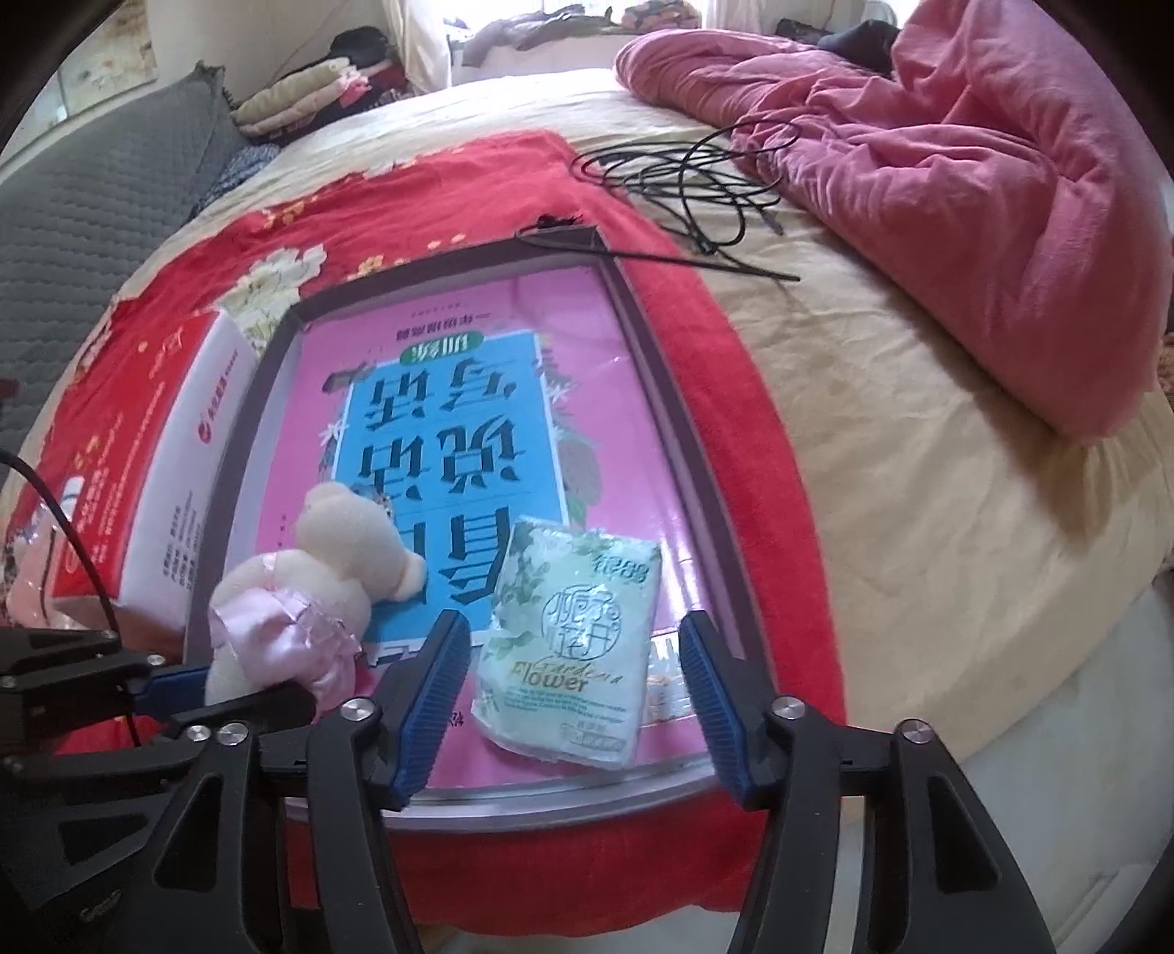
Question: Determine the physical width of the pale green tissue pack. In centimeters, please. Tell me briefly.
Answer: About 5.2 centimetres.

